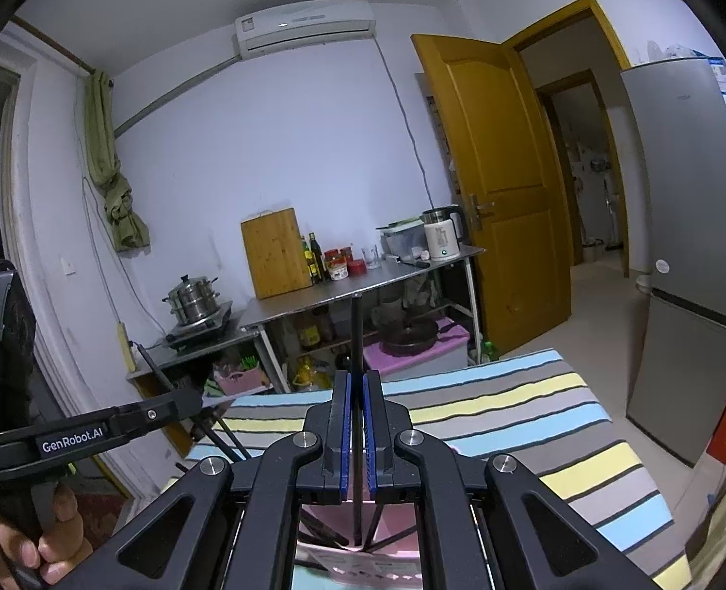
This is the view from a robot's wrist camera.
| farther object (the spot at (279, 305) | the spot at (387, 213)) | The spot at (387, 213). |
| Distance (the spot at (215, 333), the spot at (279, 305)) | 0.3 m. |
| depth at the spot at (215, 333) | 1.2 m. |
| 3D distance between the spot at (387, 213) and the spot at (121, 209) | 1.5 m. |
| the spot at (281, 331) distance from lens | 1.5 m. |
